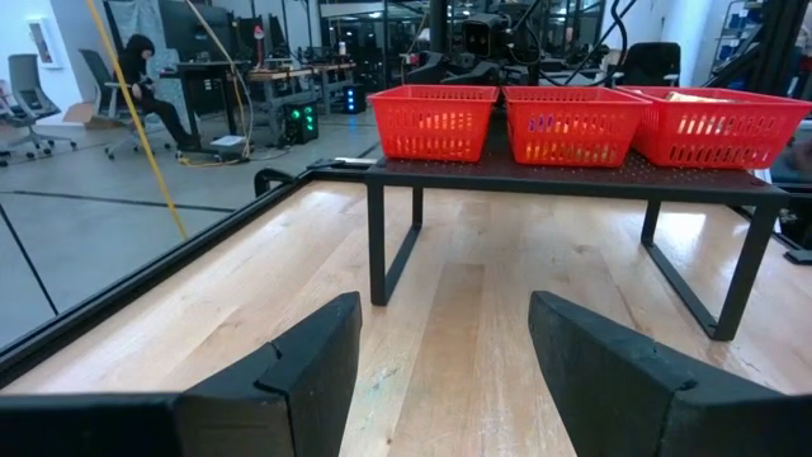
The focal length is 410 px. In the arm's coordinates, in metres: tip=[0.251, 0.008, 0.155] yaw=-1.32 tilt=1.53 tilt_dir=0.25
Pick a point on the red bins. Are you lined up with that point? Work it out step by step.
Red bins: at (574, 125)
Going straight down, the gripper lands: below the image
Offset right in the image: about 0.126 m
Offset up in the image: about 0.258 m
Image right, in the arm's axes = (cos(yaw), sin(yaw)) = (cos(-1.32), sin(-1.32)) = (0.248, -0.969)
Image up, in the arm's axes = (-sin(yaw), cos(yaw)) = (0.969, 0.248)
Move = offset right * image right + offset up * image up = 0.126 * (0.248, -0.969) + 0.258 * (0.969, 0.248) = (0.281, -0.058) m
Goal = tip + move = (0.251, 0.008) + (0.281, -0.058) = (0.532, -0.050) m
Length of the move = sqrt(0.281^2 + (-0.058)^2) = 0.287 m
Lined up (within 0.02 m)? 0.287 >= 0.02, so no
